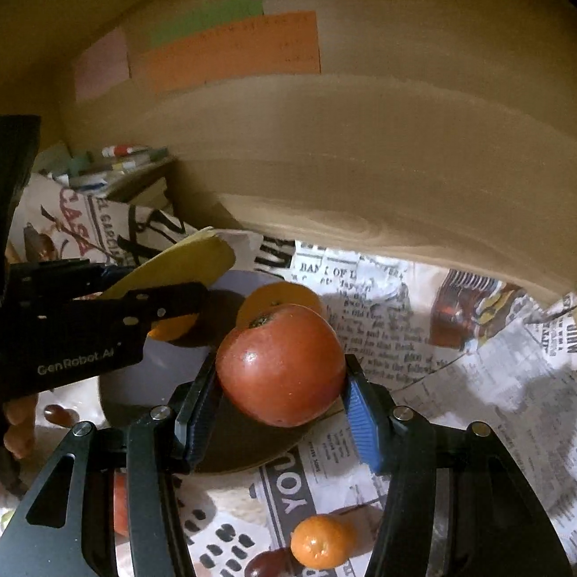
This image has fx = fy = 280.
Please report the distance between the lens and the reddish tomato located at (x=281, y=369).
Roughly 87 mm.
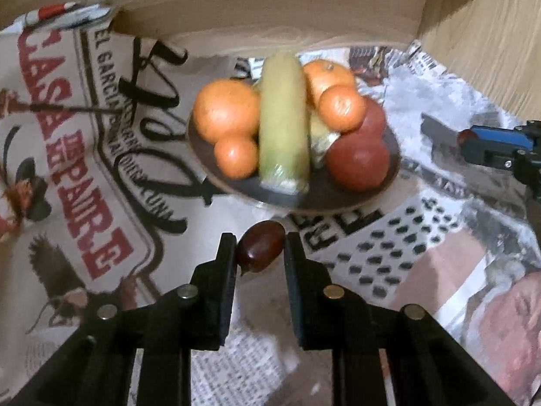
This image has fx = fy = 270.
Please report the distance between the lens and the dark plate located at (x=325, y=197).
Roughly 178 mm.
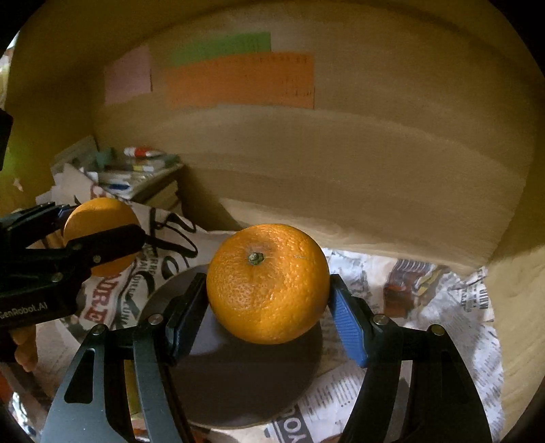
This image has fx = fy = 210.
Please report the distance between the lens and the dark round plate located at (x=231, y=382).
Roughly 155 mm.
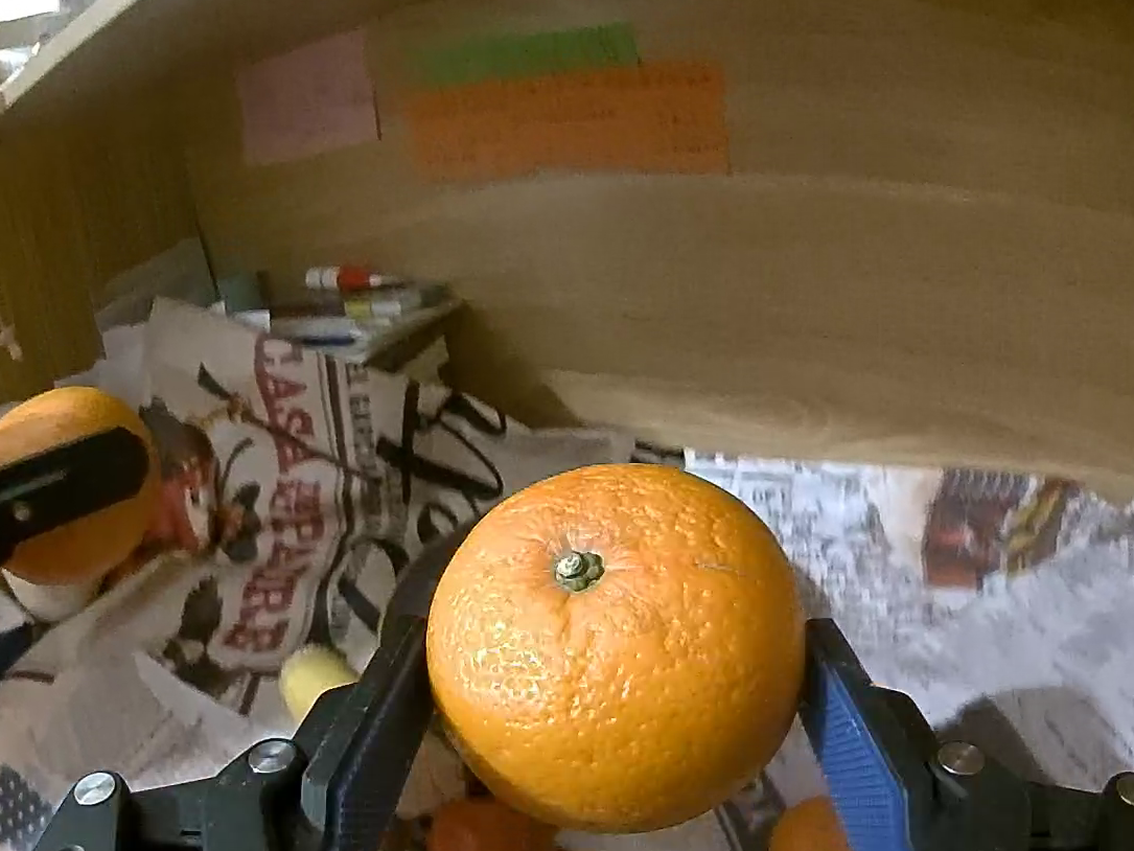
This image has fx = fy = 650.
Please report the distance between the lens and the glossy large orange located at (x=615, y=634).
Roughly 86 mm.
